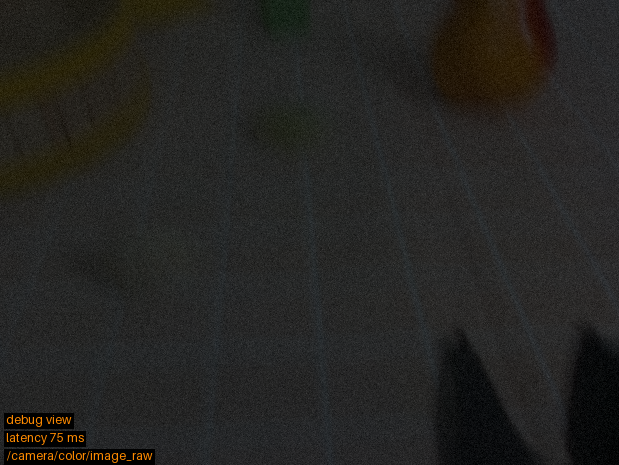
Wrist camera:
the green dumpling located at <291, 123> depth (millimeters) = 376
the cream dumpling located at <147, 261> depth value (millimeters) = 281
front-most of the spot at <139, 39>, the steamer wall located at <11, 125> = steamer wall located at <11, 125>
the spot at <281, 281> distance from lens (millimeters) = 293
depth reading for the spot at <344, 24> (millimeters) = 515
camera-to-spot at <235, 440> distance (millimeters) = 231
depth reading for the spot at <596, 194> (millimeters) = 345
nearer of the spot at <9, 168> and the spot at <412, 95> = spot at <9, 168>
